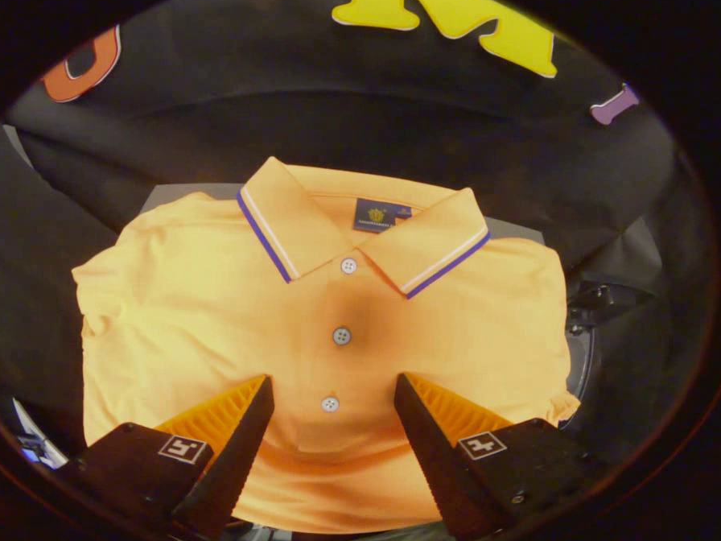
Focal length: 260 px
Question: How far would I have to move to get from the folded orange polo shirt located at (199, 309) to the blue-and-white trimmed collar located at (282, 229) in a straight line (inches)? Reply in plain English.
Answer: Just about 2.6 in.

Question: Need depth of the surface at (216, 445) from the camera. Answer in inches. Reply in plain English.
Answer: 2.4 in or so.

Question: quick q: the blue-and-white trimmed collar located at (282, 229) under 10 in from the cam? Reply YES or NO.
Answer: YES.

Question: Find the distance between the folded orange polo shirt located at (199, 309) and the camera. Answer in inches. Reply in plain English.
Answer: The depth is 4.5 in.

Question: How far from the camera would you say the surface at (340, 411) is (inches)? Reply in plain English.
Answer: Approximately 4.3 in.

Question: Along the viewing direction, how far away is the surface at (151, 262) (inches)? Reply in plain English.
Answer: It's roughly 4.6 in from the lens.

